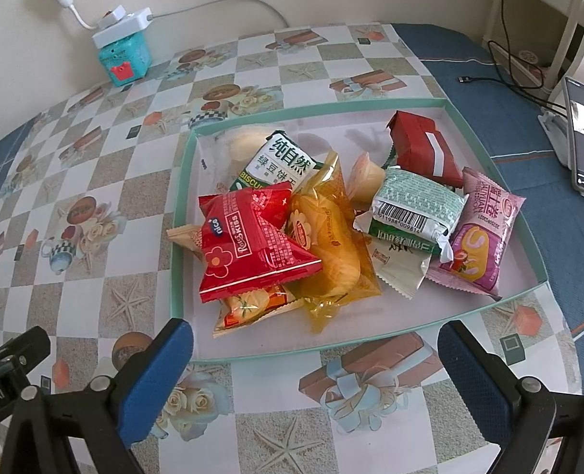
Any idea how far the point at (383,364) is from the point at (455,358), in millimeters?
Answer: 116 mm
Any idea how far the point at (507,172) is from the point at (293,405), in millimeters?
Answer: 317 mm
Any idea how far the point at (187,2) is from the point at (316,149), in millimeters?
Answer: 413 mm
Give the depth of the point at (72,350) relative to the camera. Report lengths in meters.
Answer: 0.215 m
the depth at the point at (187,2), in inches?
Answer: 15.2 in
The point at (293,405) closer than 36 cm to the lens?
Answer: yep
